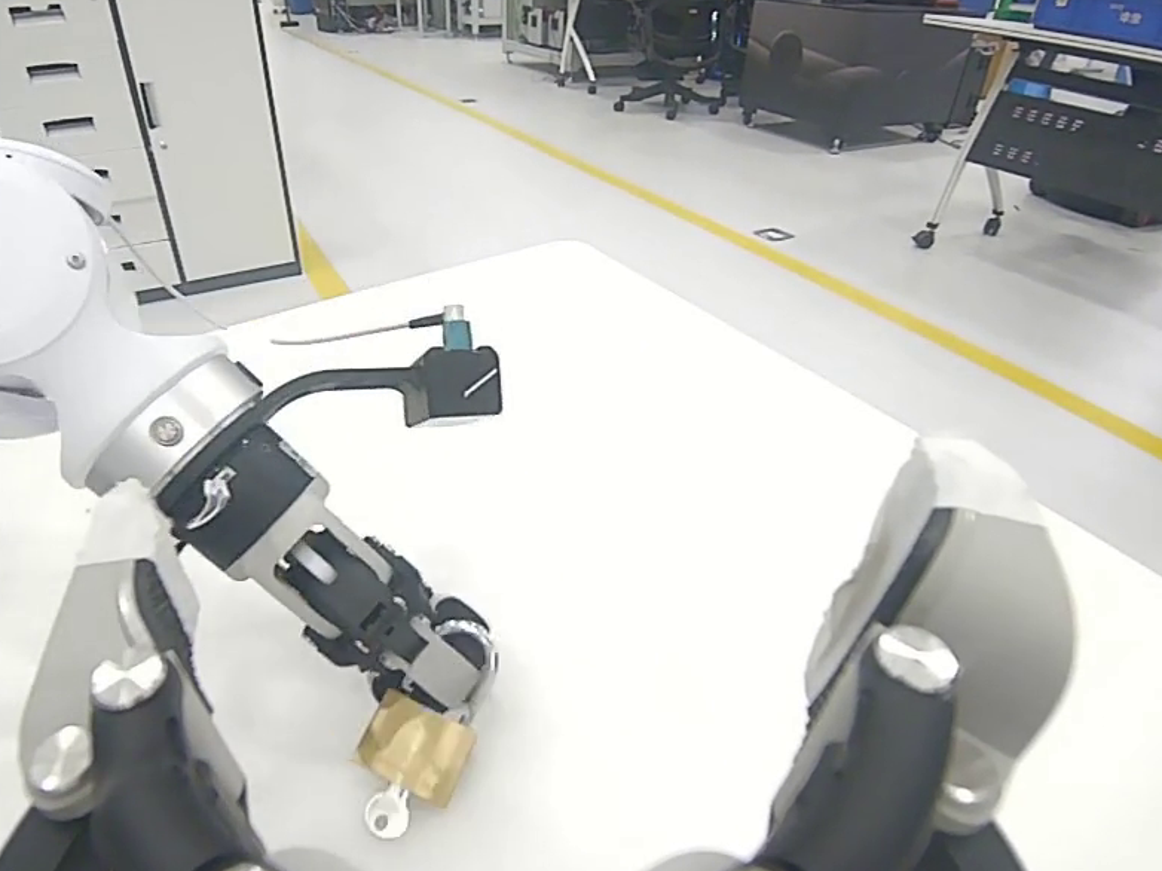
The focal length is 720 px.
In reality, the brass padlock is 45 mm wide.
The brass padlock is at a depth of 300 mm.
